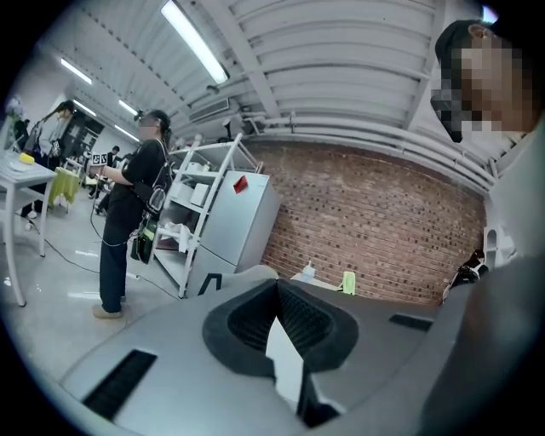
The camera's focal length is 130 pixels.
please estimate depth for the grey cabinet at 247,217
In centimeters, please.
109.9cm
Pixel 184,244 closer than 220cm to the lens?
yes
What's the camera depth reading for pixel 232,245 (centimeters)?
107.9cm
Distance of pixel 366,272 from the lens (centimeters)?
117.9cm
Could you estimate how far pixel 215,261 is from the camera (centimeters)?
110.0cm
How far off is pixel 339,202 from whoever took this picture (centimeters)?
147.0cm
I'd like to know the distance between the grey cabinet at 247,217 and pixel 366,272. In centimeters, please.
139.0cm
